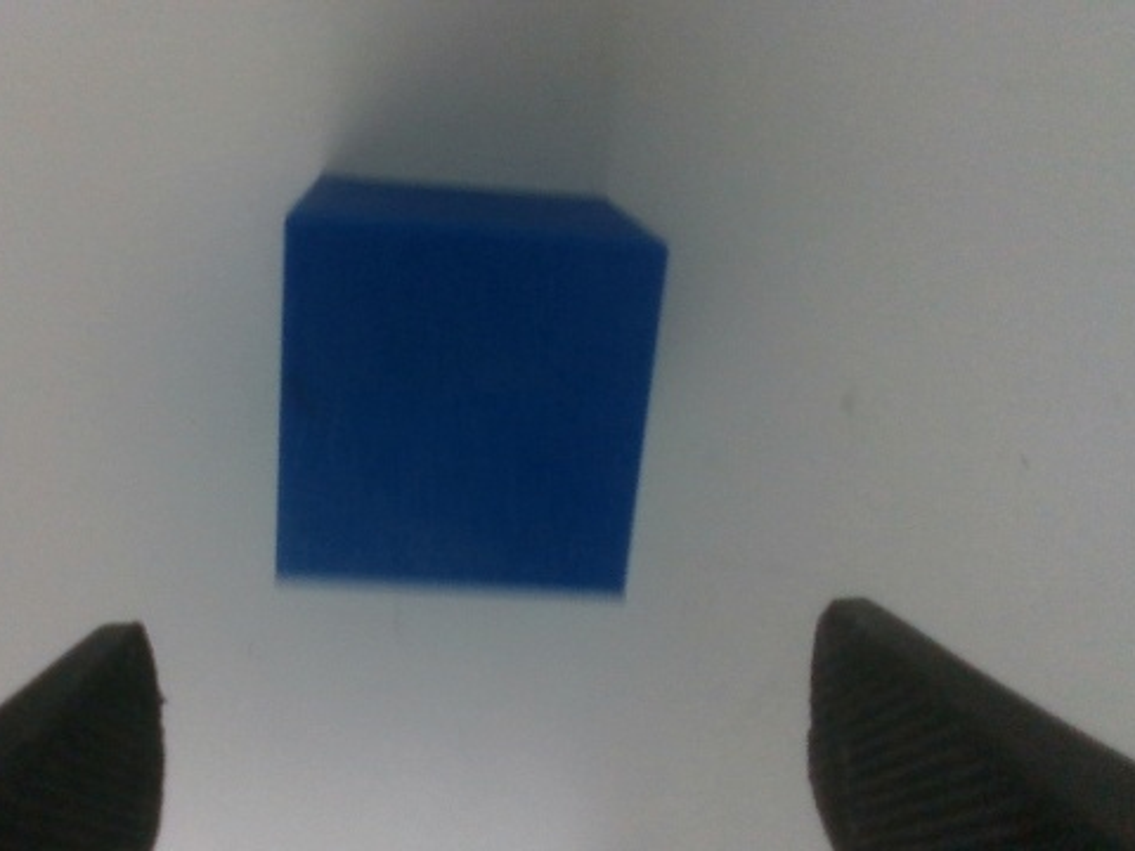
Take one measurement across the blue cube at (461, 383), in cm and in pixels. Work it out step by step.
Actual size ≈ 4.8 cm
Edge pixels: (281, 376), (645, 392)
Size in pixels = √((645 - 281)² + (392 - 376)²) = 364 px
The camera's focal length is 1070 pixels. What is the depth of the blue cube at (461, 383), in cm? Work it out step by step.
Depth = focal length × actual size / size in pixels = 1070 × 4.8 / 364 = 14.1 cm
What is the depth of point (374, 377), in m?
0.14
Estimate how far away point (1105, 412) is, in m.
0.20
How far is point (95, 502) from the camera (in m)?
0.20
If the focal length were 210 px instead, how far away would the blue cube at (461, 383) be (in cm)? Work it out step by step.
Depth = focal length × actual size / size in pixels = 210 × 4.8 / 364 = 2.8 cm
